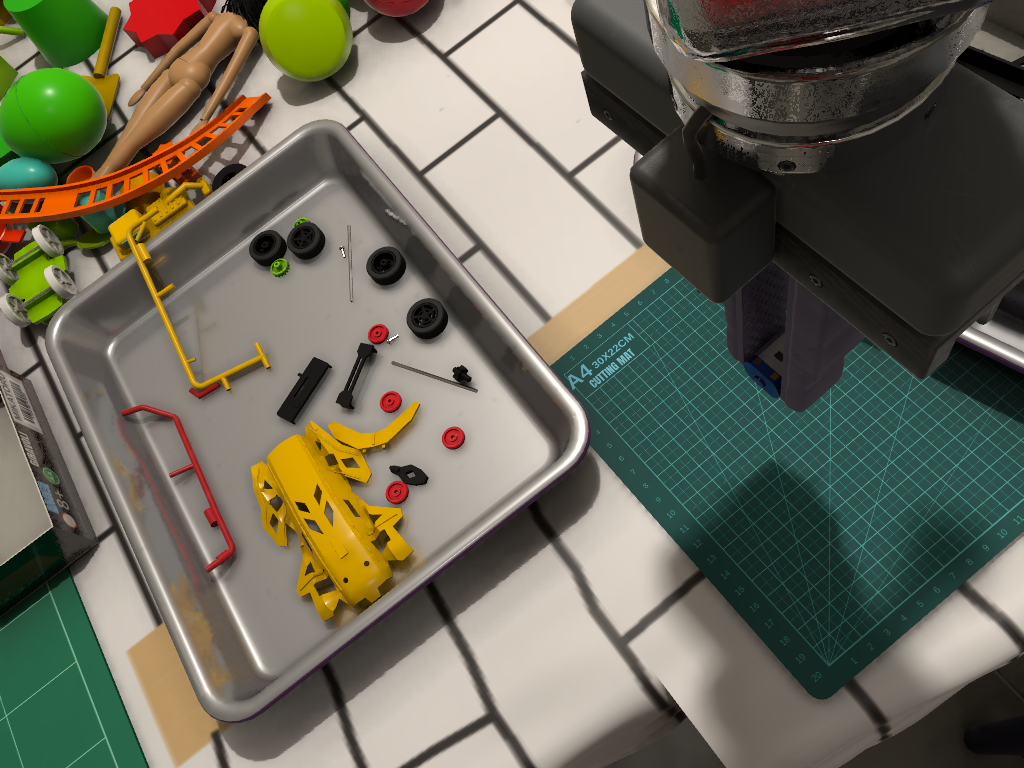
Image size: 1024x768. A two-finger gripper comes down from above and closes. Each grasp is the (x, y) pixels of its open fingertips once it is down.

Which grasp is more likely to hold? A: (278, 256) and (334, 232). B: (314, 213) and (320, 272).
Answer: B

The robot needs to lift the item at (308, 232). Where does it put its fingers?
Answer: [[310, 216], [310, 274]]

